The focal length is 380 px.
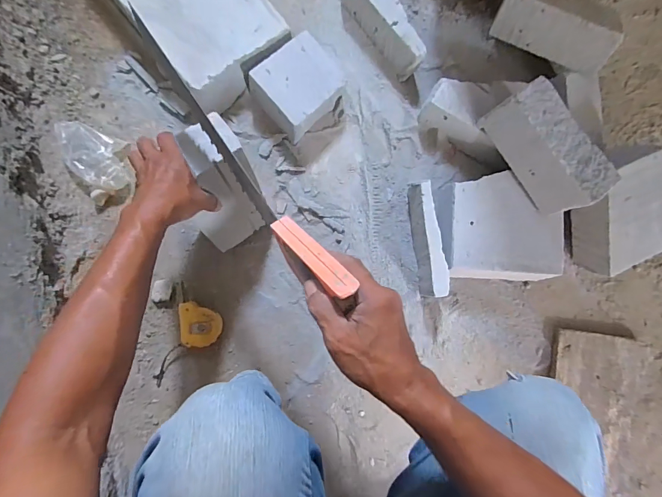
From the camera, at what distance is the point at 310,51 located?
637 mm

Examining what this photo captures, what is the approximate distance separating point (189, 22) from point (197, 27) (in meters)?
0.016

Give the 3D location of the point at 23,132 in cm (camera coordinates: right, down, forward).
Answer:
(-47.4, -17.8, 57.8)

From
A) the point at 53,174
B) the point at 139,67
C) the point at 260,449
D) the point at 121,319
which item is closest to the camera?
the point at 260,449

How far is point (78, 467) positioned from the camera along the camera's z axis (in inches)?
10.07

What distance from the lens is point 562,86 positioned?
679mm

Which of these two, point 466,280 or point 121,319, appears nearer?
point 121,319

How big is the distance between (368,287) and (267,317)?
387mm

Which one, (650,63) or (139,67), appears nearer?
(139,67)

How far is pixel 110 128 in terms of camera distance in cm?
67.3

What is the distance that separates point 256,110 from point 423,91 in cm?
32.6

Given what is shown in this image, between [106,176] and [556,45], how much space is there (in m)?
0.804

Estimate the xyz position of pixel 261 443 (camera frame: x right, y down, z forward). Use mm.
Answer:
(-48, 134, 259)

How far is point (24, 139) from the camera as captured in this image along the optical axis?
56.3cm

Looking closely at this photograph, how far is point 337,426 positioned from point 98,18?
2.758ft

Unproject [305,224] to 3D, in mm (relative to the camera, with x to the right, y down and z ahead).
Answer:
(-46, -43, 691)

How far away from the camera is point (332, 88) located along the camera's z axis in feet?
2.107

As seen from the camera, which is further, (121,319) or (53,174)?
(53,174)

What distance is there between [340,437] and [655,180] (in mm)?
675

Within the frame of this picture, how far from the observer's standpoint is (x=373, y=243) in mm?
697

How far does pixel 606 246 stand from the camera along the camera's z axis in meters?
0.650

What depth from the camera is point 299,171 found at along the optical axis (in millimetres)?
693

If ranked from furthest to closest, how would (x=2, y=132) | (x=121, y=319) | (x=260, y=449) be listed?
(x=2, y=132)
(x=121, y=319)
(x=260, y=449)
